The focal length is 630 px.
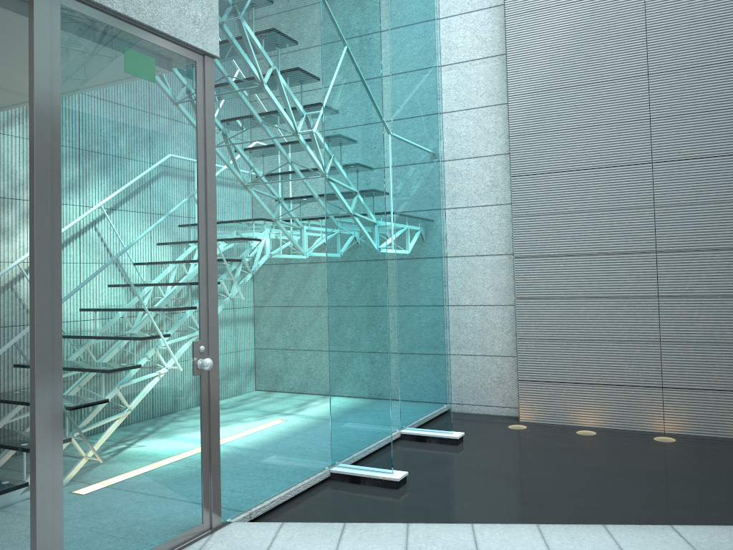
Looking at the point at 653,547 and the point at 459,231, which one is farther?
the point at 459,231

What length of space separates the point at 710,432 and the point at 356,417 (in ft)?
8.06

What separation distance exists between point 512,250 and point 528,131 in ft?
2.99

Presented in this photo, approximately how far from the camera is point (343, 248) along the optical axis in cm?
357

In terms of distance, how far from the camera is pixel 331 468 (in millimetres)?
3526

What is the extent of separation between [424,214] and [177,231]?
2.13 m

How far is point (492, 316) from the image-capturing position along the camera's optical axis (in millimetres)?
5094

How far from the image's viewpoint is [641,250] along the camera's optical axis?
443 centimetres

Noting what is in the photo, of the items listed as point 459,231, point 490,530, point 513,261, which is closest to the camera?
point 490,530

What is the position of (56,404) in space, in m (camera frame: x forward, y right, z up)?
(2.06, -1.01, -0.49)

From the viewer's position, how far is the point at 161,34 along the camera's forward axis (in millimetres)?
2543

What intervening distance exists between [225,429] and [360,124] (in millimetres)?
1771

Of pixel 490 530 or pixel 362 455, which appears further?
pixel 362 455

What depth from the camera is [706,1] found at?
4.28 m

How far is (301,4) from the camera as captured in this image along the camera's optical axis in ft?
11.5

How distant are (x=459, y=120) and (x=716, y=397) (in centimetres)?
278

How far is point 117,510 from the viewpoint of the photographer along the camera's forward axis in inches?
89.1

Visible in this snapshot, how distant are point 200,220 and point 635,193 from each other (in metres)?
3.16

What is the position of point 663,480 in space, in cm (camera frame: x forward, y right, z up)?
(336, 157, -120)

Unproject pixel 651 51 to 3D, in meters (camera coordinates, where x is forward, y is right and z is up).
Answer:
(4.43, 1.99, 1.40)

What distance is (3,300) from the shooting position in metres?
3.96

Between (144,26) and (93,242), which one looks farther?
(144,26)

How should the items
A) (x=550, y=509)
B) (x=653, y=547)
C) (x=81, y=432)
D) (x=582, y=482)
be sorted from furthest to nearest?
(x=582, y=482), (x=550, y=509), (x=653, y=547), (x=81, y=432)
